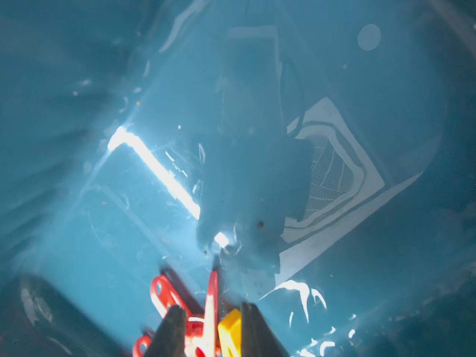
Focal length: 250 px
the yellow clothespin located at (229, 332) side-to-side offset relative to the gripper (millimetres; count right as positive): 6
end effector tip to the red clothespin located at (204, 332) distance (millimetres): 24
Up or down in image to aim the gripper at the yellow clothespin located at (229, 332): down
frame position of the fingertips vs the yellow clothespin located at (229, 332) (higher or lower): higher
